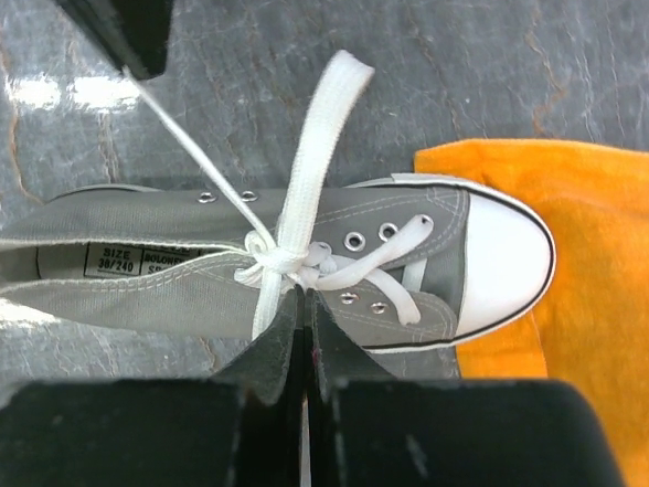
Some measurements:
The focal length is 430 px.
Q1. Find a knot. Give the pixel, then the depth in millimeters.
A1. (282, 256), 144 millimetres

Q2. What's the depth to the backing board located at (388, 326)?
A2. Not found

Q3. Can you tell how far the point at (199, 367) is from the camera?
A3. 227 millimetres

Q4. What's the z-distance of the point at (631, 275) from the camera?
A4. 190 millimetres

